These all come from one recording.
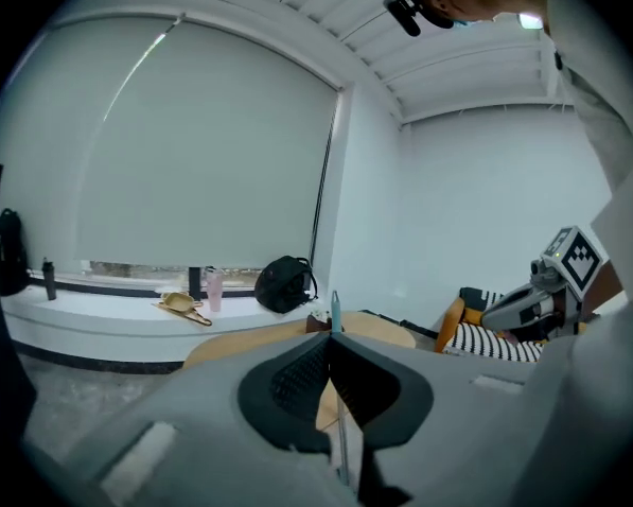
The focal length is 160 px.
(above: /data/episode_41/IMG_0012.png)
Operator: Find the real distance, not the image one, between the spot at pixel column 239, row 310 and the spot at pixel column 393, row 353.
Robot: 1065 mm
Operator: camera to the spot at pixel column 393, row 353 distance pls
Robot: 69 mm
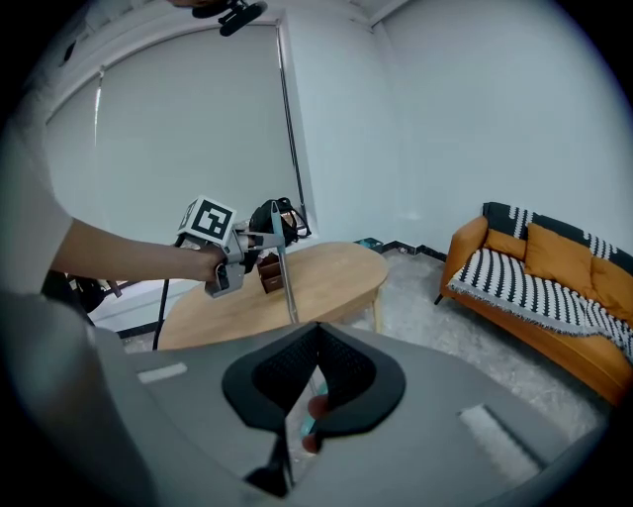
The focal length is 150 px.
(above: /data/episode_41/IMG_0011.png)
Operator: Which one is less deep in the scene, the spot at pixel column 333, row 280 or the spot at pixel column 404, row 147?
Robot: The spot at pixel column 333, row 280
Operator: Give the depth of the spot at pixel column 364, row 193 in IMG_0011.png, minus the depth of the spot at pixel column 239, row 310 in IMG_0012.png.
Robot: 285 mm
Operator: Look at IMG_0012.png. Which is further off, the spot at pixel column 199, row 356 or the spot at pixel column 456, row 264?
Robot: The spot at pixel column 456, row 264
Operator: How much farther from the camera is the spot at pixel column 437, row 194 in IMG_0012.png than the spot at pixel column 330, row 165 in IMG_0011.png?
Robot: 436 mm
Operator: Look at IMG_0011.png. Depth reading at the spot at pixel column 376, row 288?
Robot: 498 mm
